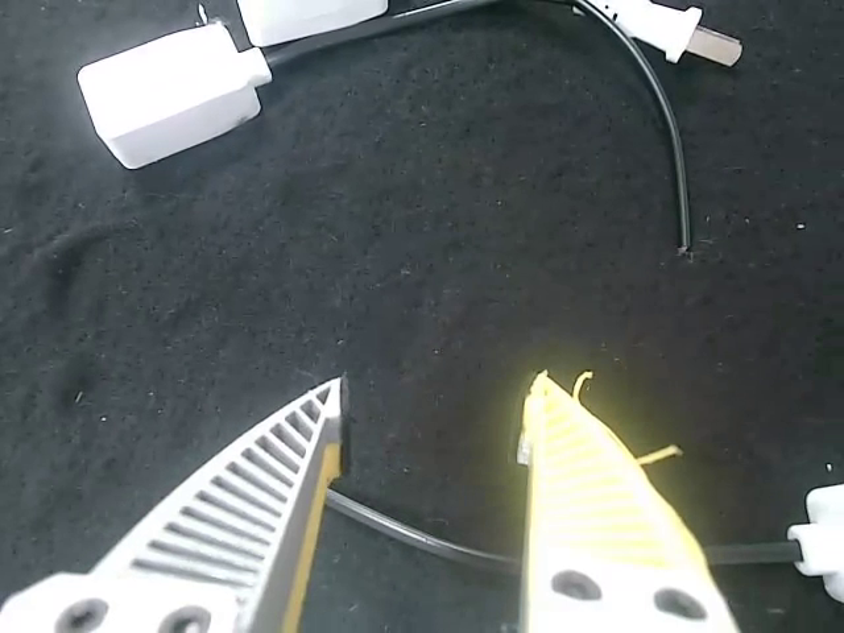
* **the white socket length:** 6cm.
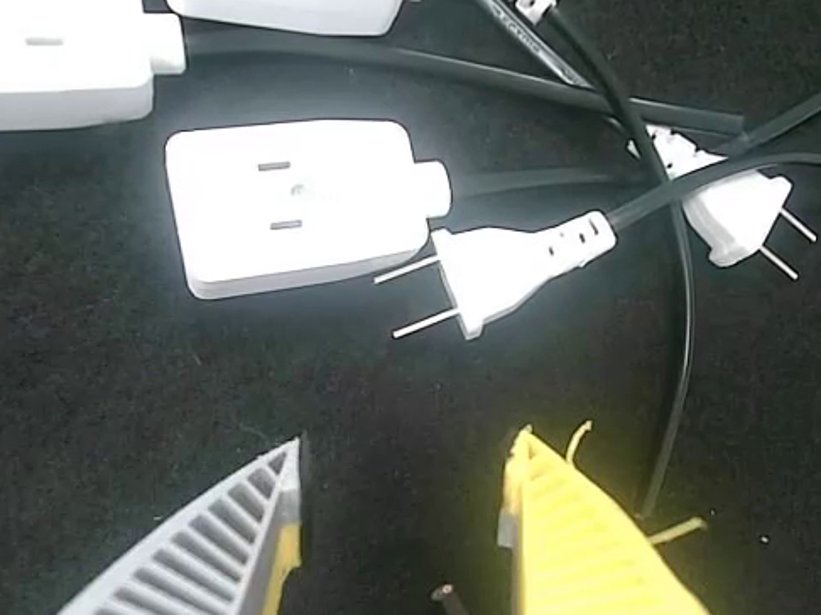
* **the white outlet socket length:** 6cm.
